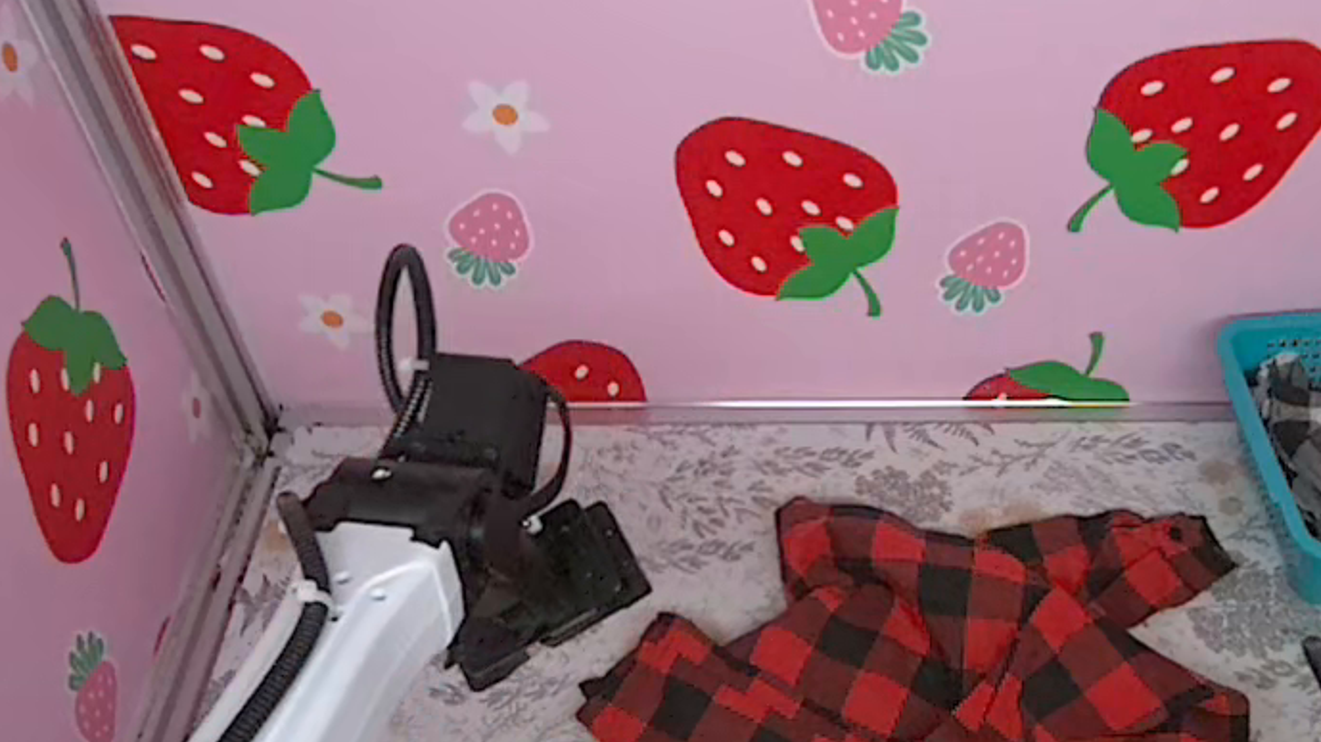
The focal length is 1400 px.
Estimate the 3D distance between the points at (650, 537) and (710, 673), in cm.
17.7
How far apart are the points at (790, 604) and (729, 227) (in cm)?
31.5
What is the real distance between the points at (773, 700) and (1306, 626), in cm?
42.4
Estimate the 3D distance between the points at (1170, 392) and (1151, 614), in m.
0.267
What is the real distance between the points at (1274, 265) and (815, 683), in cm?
52.1
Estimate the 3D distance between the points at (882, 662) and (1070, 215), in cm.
39.3
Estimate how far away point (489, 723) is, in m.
1.040
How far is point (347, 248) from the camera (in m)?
1.123
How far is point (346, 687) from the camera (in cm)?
54.4
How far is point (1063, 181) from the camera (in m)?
1.094
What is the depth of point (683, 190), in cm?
110.7
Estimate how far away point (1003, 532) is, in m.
1.155
